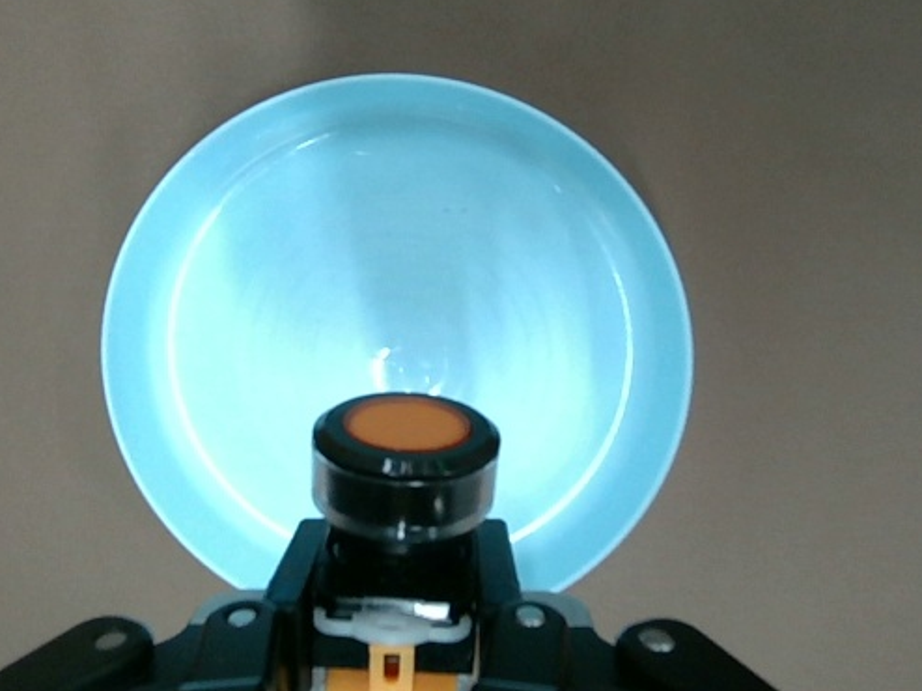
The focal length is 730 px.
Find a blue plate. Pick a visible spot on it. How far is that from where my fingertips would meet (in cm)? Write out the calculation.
Where the fingertips would meet: pixel (401, 586), depth ≈ 16.4 cm
Blue plate: pixel (379, 230), depth ≈ 23.2 cm
Forward = object depth - fingertip depth = 23.2 - 16.4 = 6.8 cm
Right of the fingertips ≈ -1.1 cm
Down from the fingertips ≈ -8.8 cm
Distance = sqrt(forward^2 + right^2 + down^2) = sqrt(6.8^2 + (-1.1)^2 + (-8.8)^2) = 11.2 cm
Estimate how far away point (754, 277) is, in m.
0.240
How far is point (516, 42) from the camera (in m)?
0.222
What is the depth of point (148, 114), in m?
0.227
